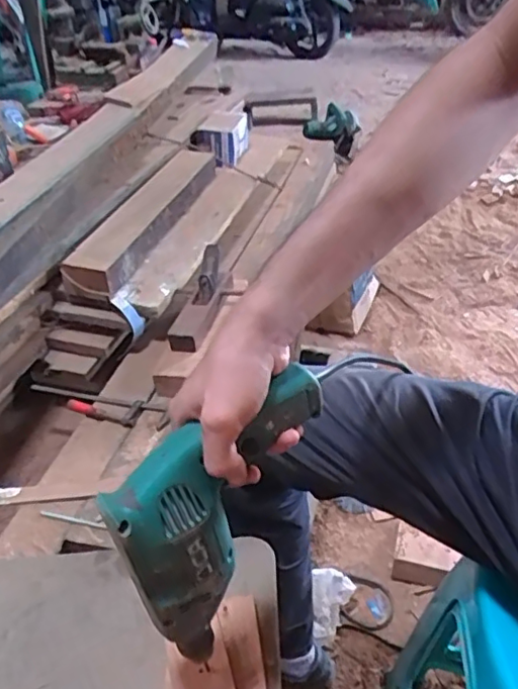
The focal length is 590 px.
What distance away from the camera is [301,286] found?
15.66 inches

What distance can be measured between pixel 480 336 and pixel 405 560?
0.777 metres

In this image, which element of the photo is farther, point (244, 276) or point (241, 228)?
point (241, 228)

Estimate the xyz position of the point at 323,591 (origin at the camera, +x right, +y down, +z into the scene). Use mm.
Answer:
(111, 425, 985)

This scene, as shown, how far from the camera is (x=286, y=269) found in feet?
1.287

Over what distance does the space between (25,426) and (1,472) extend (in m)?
0.168

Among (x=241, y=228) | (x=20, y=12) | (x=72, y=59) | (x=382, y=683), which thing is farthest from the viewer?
(x=20, y=12)

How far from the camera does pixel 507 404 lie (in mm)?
557

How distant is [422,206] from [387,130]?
0.056 m

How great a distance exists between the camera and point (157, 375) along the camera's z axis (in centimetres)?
126.5

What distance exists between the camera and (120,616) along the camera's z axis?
590 mm

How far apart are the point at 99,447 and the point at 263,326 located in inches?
34.59

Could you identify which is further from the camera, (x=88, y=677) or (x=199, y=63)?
(x=199, y=63)

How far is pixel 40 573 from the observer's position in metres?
0.636

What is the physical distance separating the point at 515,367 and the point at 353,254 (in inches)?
49.32

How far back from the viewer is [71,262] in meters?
1.435

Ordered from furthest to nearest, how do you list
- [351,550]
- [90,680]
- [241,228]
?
[241,228], [351,550], [90,680]

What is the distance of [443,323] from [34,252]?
1.087 m

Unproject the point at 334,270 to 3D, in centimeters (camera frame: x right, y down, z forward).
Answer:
(5.1, -5.0, 40.4)

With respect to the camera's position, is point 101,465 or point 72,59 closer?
point 101,465

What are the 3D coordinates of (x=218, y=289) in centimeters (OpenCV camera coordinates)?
(-9.8, -13.0, 142.6)

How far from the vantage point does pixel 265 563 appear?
0.630 metres

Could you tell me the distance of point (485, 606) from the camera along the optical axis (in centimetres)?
51.0
